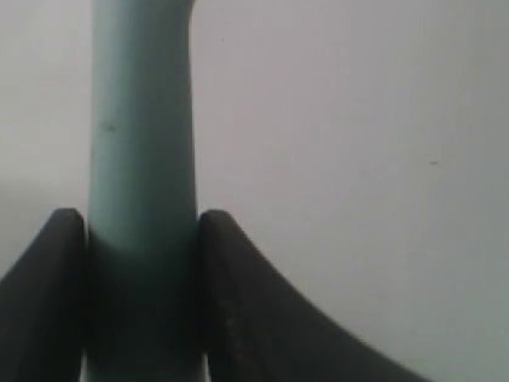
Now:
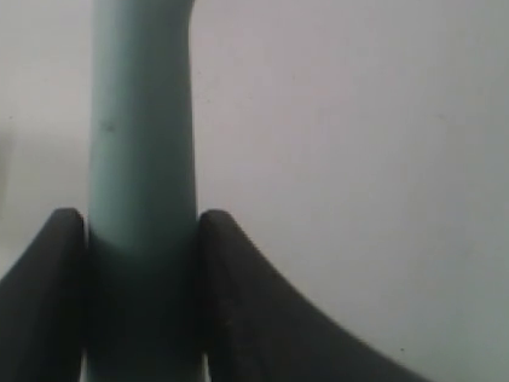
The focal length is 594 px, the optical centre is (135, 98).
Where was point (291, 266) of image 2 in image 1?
hidden
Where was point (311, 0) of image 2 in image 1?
[254, 65]
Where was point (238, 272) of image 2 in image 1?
on the gripper
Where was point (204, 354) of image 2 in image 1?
on the gripper
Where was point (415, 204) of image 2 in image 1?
[340, 249]
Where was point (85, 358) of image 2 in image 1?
on the gripper
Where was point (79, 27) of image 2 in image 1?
[47, 84]
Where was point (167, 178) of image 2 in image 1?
moved
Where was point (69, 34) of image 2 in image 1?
[38, 90]
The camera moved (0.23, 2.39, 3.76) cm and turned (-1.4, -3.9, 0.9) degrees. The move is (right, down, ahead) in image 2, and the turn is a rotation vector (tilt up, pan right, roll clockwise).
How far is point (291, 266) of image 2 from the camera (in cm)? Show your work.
Same point in image 1: hidden, so can't triangulate
Estimated depth ≈ 30.6 cm
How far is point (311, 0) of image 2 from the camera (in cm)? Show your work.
Same point in image 1: (254, 65)
Lens distortion: small
Without the rotation = (254, 65) rotated by (1.4, 3.9, -0.9) degrees = (296, 48)
Parallax in y = 48 − 0 = 48 px
Pixels from centre = 48 − 98 = -50 px
Depth = (focal length × move down − pixels from centre × move ahead) ÷ parallax = (594 × 2.39 − (-50) × 3.76) ÷ 48 = (1419.66 − (-188)) ÷ 48 = 1607.66 ÷ 48 = 33.5 cm
